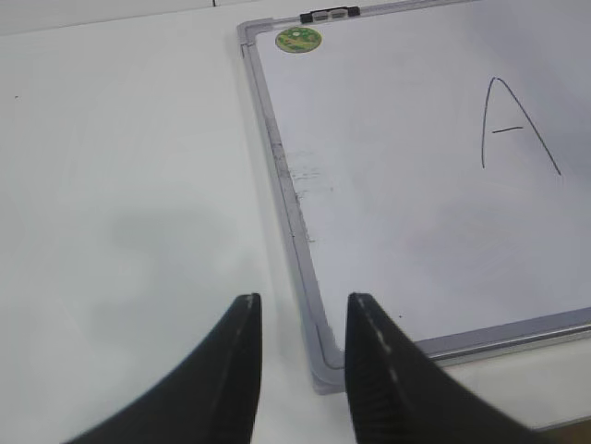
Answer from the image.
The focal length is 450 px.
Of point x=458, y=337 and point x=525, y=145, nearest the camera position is point x=458, y=337.
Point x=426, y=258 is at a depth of 0.35 m.
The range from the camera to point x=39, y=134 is 0.47 m.
